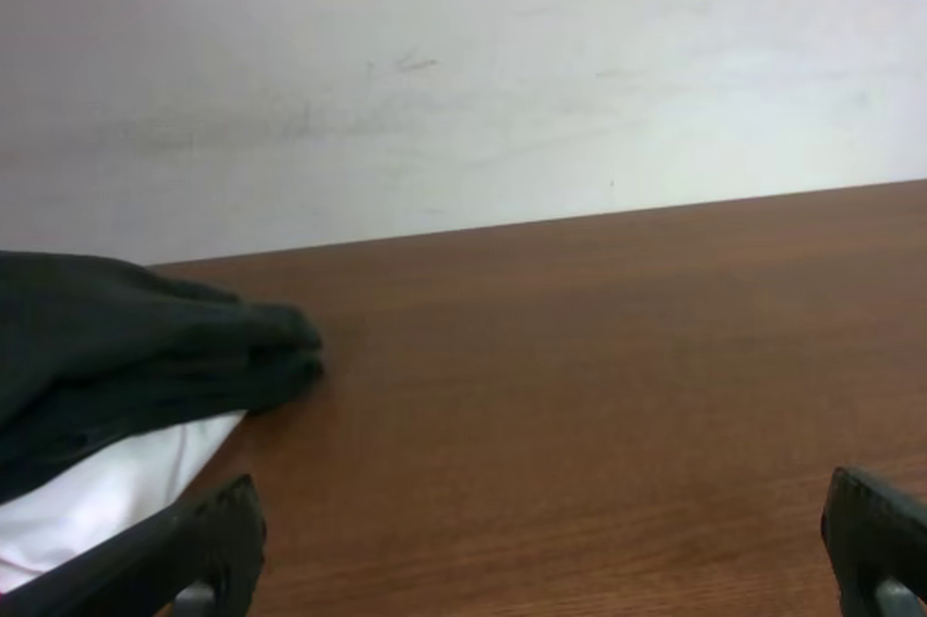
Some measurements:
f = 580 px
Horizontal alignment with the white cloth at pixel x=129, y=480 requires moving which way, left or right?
Left
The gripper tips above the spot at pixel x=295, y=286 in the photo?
No
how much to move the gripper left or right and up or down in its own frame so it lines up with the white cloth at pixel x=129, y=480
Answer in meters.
0.206 meters to the left, then 0.135 meters down
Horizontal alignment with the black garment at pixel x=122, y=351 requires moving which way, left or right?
Left
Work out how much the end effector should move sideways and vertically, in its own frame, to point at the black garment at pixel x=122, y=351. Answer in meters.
0.206 meters to the left, then 0.075 meters down
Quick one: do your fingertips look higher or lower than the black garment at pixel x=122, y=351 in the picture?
Lower
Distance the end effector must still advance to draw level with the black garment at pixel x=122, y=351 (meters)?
About 0.168 meters
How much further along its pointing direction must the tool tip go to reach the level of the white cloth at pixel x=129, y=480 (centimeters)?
About 14.4 centimeters
